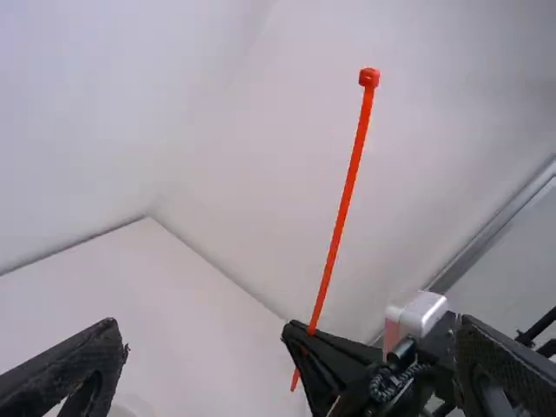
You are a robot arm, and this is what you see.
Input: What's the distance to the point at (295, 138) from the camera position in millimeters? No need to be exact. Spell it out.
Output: Nine hundred twenty-nine millimetres
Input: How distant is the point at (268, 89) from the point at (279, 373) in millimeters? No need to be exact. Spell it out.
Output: Seven hundred thirty-four millimetres
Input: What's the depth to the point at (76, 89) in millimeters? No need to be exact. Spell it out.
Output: Four hundred ninety-four millimetres
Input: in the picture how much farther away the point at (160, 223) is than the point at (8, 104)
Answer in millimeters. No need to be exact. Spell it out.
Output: Six hundred thirty-seven millimetres
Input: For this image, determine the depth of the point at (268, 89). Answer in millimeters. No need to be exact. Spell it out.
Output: Nine hundred sixteen millimetres
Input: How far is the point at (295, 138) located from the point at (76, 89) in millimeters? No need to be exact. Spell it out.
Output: Five hundred fifty millimetres
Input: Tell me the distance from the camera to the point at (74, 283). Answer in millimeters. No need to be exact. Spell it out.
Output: Six hundred seventy-three millimetres
